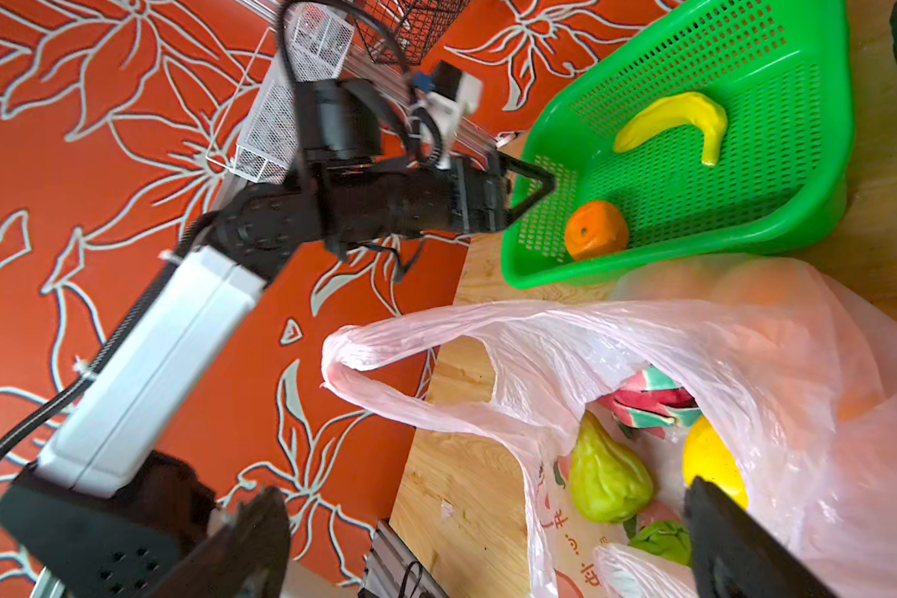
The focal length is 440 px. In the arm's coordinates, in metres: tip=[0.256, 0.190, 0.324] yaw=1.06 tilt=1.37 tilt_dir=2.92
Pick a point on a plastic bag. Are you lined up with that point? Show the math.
Plastic bag: at (823, 396)
Going straight down, the gripper lands at: (890, 591)
Gap right in the image ~ 0.019 m, ignoring height (the point only appears left of the landing spot because of the viewpoint)
Gap up in the image ~ 0.069 m
Image right, in the arm's axes = (cos(yaw), sin(yaw)) = (cos(1.06), sin(1.06)) = (0.489, 0.872)
Image up, in the arm's axes = (-sin(yaw), cos(yaw)) = (-0.872, 0.489)
Move = gap right * image right + gap up * image up = 0.019 * (0.489, 0.872) + 0.069 * (-0.872, 0.489) = (-0.051, 0.050) m
Goal = tip + move = (0.256, 0.190) + (-0.051, 0.050) = (0.205, 0.240) m
Length of the move = sqrt((-0.051)**2 + 0.050**2) = 0.071 m
Lined up (within 0.02 m)? 0.071 >= 0.02, so no
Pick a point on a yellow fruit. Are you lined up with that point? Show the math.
Yellow fruit: at (709, 461)
Going straight down, the gripper lands at: (890, 591)
Gap right in the image ~ -0.071 m
Gap up in the image ~ 0.075 m
Image right, in the arm's axes = (cos(yaw), sin(yaw)) = (cos(1.06), sin(1.06)) = (0.489, 0.872)
Image up, in the arm's axes = (-sin(yaw), cos(yaw)) = (-0.872, 0.489)
Move = gap right * image right + gap up * image up = -0.071 * (0.489, 0.872) + 0.075 * (-0.872, 0.489) = (-0.100, -0.025) m
Goal = tip + move = (0.256, 0.190) + (-0.100, -0.025) = (0.156, 0.165) m
Length of the move = sqrt((-0.100)**2 + (-0.025)**2) = 0.103 m
Lined up (within 0.02 m)? 0.103 >= 0.02, so no
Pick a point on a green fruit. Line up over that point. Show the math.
Green fruit: at (610, 481)
Going straight down, the gripper lands at: (890, 591)
Gap right in the image ~ -0.170 m
Gap up in the image ~ 0.092 m
Image right, in the arm's axes = (cos(yaw), sin(yaw)) = (cos(1.06), sin(1.06)) = (0.489, 0.872)
Image up, in the arm's axes = (-sin(yaw), cos(yaw)) = (-0.872, 0.489)
Move = gap right * image right + gap up * image up = -0.170 * (0.489, 0.872) + 0.092 * (-0.872, 0.489) = (-0.163, -0.103) m
Goal = tip + move = (0.256, 0.190) + (-0.163, -0.103) = (0.093, 0.087) m
Length of the move = sqrt((-0.163)**2 + (-0.103)**2) = 0.193 m
Lined up to begin with (within 0.02 m)? 0.193 >= 0.02, so no
